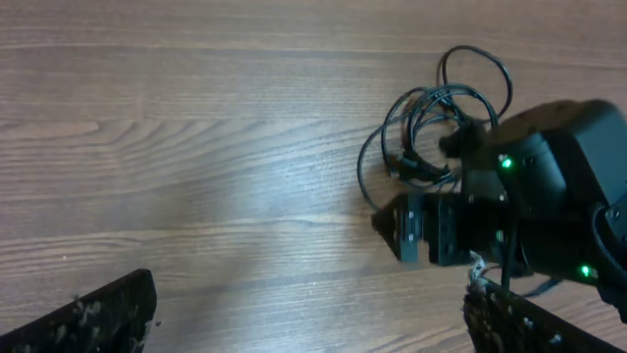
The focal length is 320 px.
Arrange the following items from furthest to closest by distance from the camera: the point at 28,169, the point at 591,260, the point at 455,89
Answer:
1. the point at 455,89
2. the point at 28,169
3. the point at 591,260

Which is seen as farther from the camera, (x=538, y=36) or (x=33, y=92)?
(x=538, y=36)

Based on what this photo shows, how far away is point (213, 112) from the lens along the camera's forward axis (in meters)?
0.38

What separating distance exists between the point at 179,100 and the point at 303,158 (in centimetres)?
16.2

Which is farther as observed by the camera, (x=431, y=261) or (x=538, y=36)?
(x=538, y=36)

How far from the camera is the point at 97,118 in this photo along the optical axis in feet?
1.16

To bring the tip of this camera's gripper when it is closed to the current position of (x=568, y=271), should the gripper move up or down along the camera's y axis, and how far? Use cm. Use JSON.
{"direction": "down", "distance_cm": 2.8}

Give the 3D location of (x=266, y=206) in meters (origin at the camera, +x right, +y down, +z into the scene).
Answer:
(-0.058, 0.035, 0.386)

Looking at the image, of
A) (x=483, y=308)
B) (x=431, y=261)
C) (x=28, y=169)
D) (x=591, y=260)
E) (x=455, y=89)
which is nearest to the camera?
(x=483, y=308)

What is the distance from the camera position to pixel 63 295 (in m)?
0.33

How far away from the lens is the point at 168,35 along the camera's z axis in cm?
37.9

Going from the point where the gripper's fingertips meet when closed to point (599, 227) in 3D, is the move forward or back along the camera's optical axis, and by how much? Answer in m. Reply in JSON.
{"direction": "forward", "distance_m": 0.088}

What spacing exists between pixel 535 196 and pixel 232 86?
330 millimetres

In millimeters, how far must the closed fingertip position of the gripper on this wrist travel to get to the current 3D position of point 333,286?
318

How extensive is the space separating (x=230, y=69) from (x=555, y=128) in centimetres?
33.8

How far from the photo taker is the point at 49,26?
1.153 feet

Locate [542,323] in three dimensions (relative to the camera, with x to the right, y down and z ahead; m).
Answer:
(0.048, 0.031, 0.066)

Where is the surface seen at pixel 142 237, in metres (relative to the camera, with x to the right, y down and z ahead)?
(-0.191, 0.067, 0.352)

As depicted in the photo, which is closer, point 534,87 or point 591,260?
point 591,260

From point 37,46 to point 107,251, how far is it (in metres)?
0.24

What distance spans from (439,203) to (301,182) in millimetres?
172

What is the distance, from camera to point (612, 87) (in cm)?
52.8

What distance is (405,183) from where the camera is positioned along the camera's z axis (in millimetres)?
429

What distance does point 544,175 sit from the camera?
194 mm

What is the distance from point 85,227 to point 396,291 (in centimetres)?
37.3

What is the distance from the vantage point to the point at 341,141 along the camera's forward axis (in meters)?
0.41

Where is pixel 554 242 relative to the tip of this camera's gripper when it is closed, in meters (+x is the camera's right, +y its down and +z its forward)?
(0.162, 0.010, 0.117)
